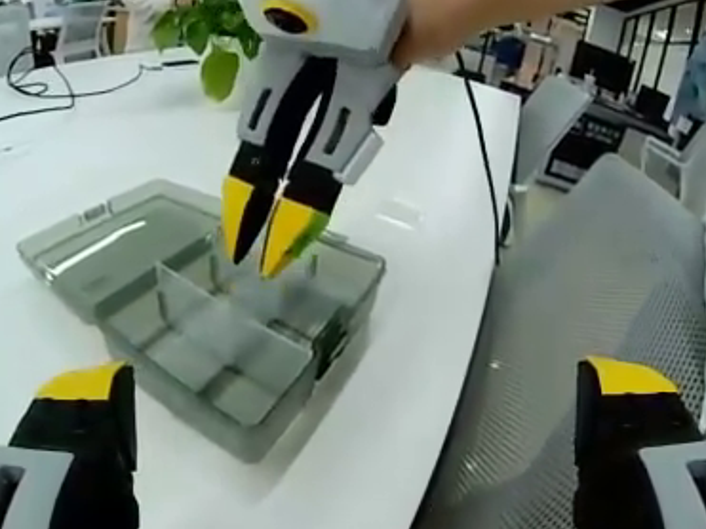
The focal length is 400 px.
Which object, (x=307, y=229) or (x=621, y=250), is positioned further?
(x=621, y=250)

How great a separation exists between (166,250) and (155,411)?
0.421ft

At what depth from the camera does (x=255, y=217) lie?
0.226 meters

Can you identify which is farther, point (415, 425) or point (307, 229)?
point (415, 425)

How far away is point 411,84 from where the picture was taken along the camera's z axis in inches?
48.88

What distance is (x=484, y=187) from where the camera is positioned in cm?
56.9

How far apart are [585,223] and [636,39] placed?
20.833 ft

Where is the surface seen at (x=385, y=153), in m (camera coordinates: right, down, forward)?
(0.051, -0.174, 0.612)

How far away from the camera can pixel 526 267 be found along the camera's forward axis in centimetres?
34.1

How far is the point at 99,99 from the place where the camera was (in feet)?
2.002

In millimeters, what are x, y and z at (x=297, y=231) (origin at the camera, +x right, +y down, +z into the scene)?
(-29, -17, 207)

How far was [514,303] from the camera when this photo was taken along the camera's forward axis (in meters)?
0.317

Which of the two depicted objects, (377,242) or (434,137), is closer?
(377,242)

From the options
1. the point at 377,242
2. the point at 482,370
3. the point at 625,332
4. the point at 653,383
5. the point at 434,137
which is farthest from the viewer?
the point at 434,137

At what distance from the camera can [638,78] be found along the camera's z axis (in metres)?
4.057

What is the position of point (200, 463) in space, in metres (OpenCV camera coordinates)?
(-0.078, 0.109, 0.184)

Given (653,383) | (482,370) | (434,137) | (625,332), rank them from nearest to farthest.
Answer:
(653,383), (625,332), (482,370), (434,137)

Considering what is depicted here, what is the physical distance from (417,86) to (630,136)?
2.139m

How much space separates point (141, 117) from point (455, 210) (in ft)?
1.695

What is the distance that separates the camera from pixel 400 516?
180 mm

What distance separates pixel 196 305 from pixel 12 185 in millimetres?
332

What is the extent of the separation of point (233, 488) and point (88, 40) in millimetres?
3175

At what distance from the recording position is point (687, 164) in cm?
175.0
